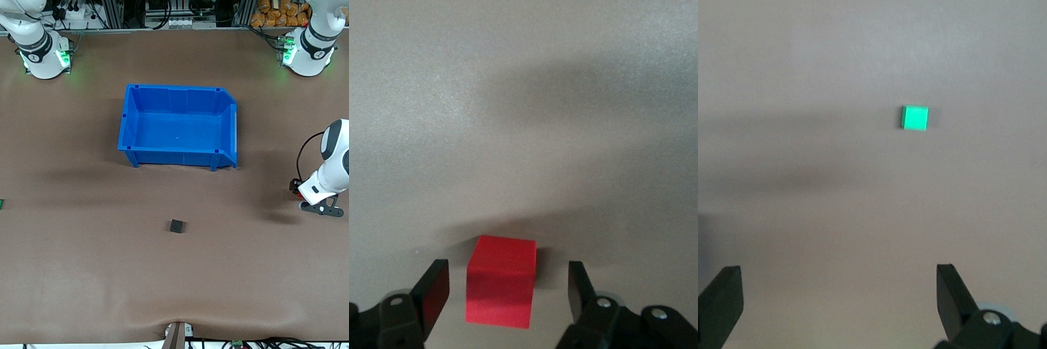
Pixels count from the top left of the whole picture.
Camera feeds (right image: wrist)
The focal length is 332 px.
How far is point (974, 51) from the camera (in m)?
0.538
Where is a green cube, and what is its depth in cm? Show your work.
Pixel: (915, 119)
Endpoints: (903, 117), (927, 119)
Apparent span = sqrt((927 - 903)^2 + (119 - 117)^2) = 24 px
Real span: about 4.0 cm
Depth = focal length * real span / apparent span = 332 * 4.0 / 24 = 55.3 cm
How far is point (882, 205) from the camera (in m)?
0.591
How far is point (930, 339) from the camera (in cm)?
65.1
